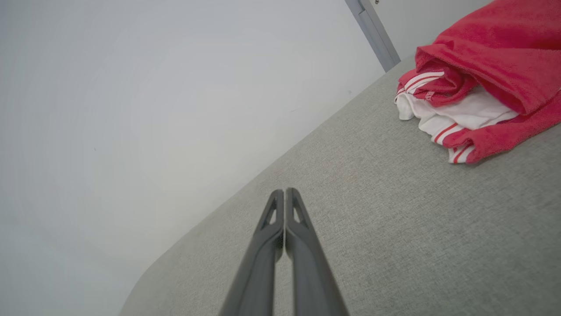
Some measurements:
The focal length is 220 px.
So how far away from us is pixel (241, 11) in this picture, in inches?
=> 19.4
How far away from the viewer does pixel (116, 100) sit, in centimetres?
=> 54.7
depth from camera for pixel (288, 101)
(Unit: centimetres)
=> 59.3
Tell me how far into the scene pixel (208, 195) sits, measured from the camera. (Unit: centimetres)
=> 65.7
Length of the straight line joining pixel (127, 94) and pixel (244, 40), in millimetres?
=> 332
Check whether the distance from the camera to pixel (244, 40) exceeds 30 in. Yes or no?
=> No.
